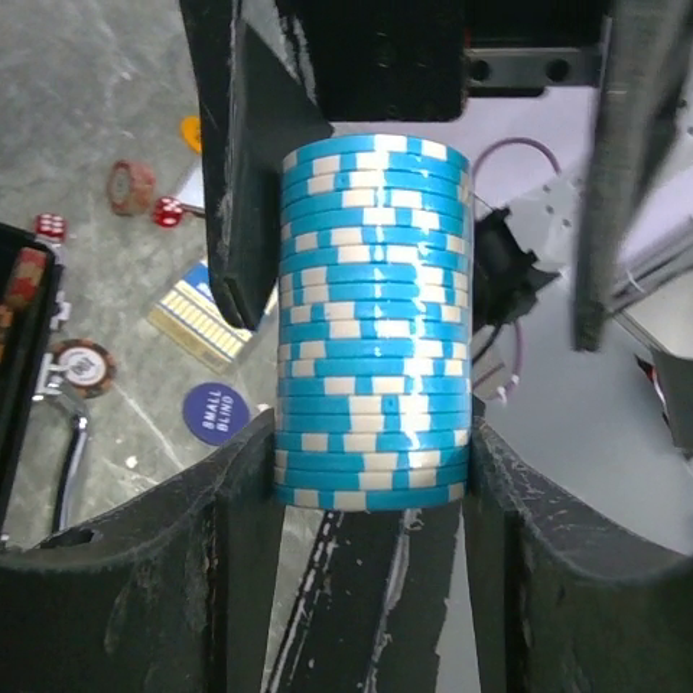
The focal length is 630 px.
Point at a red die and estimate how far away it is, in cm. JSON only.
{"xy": [168, 210], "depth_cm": 48.6}
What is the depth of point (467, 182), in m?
0.127
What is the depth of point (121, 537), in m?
0.074
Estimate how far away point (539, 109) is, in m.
0.766
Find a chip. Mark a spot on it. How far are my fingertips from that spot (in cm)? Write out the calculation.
Where the fingertips would meet: at (377, 423), depth ≈ 14.9 cm
Chip: at (83, 360), depth ≈ 38.9 cm
Ahead = object depth - fingertip depth = 38.9 - 14.9 = 24.0 cm
Right of the fingertips ≈ -19.5 cm
Down from the fingertips ≈ -1.1 cm
Total distance = √(ahead² + right² + down²) = √(24.0² + (-19.5)² + (-1.1)²) = 30.9 cm
